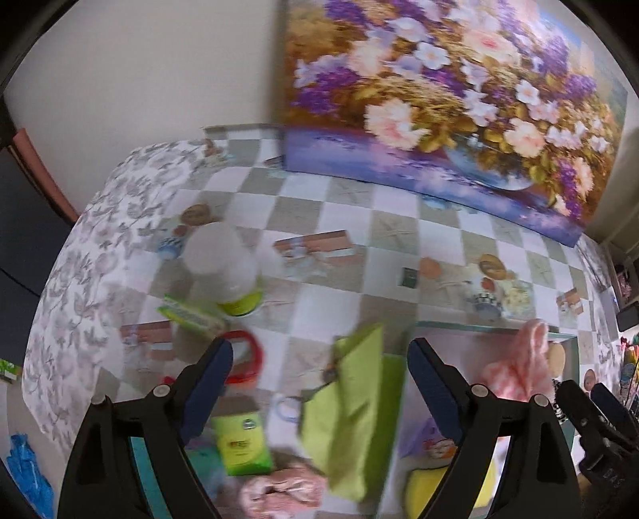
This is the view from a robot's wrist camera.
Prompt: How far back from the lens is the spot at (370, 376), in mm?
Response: 201 millimetres

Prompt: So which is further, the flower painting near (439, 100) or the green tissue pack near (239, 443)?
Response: the flower painting

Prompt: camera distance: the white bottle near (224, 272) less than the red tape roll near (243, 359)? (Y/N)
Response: Y

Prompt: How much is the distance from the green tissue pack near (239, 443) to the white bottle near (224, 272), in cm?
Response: 15.4 centimetres

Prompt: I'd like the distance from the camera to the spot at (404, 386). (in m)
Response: 0.190 metres

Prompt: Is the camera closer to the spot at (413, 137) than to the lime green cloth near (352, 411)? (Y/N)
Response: N

